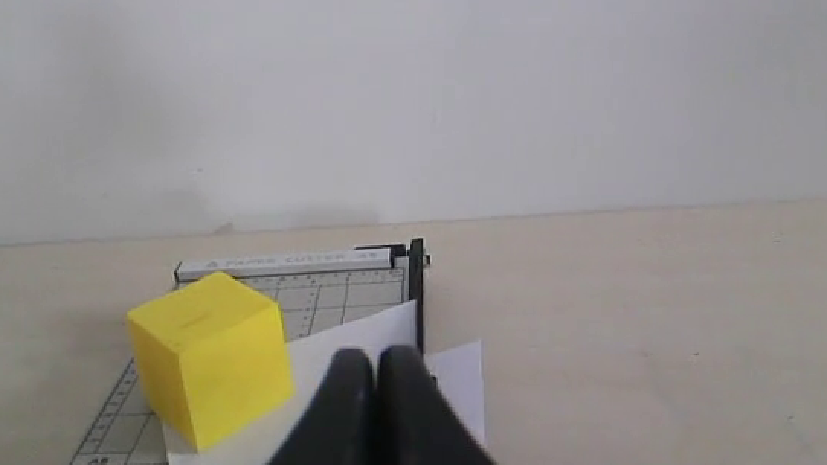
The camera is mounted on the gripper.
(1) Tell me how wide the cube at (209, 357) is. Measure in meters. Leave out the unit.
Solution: 0.085
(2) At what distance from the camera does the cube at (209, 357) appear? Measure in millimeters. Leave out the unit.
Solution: 378
